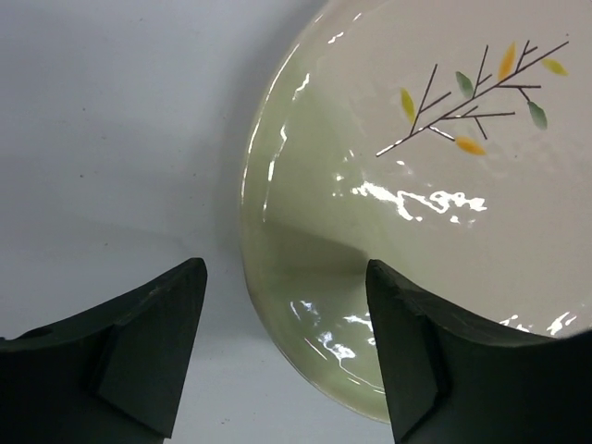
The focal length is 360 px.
Okay, the surface at (333, 225) versus the surface at (424, 361): which one's closer to the camera?
=> The surface at (424, 361)
From this vantage point, how far off is the surface at (413, 401)?
=> ~9.1 cm
How far is the surface at (450, 72) from where the picture was taken?
=> ~14.3 cm
